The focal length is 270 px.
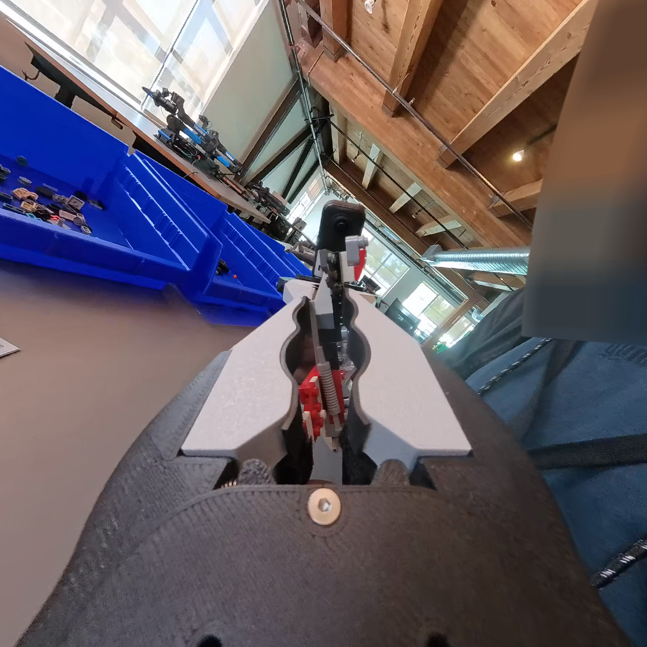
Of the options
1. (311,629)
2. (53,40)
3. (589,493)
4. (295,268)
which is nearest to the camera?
(311,629)

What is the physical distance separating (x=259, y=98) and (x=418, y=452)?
18.739ft

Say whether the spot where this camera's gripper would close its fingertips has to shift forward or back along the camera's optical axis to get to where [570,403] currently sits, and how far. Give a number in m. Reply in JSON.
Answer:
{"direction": "forward", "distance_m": 0.048}

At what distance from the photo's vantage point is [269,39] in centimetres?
372.1

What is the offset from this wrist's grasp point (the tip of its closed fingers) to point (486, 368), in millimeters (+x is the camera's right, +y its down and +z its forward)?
(169, 63, 130)

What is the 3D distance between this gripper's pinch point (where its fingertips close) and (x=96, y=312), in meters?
0.254

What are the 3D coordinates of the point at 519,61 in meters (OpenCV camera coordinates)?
(1.878, -2.511, 2.602)

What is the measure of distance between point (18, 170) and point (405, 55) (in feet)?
13.718

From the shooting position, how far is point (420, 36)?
284.4 cm

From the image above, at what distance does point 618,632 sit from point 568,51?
3332mm

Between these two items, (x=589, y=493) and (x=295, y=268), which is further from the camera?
(x=295, y=268)

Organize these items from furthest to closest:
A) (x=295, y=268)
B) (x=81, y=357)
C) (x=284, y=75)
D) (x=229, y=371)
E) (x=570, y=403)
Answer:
1. (x=284, y=75)
2. (x=295, y=268)
3. (x=81, y=357)
4. (x=570, y=403)
5. (x=229, y=371)

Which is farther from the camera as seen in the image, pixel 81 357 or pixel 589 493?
pixel 81 357

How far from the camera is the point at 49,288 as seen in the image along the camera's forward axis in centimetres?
25.4

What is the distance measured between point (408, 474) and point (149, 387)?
0.251 meters

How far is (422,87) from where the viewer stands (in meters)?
3.760

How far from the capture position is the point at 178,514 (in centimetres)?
4.9

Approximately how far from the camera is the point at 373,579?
4.2cm

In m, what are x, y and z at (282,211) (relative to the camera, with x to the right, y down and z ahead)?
(-0.610, -1.689, 4.080)

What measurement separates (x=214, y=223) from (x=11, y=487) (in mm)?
605

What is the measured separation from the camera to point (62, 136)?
0.397 metres

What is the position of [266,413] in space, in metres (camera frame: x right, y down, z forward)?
(-0.015, 0.024, 0.072)

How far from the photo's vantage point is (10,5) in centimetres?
179.8

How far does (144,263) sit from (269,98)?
18.622ft

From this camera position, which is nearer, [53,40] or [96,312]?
[96,312]

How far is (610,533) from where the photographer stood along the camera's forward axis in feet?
0.481

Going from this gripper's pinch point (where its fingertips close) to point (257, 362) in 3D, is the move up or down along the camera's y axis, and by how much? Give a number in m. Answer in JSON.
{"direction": "down", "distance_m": 0.029}
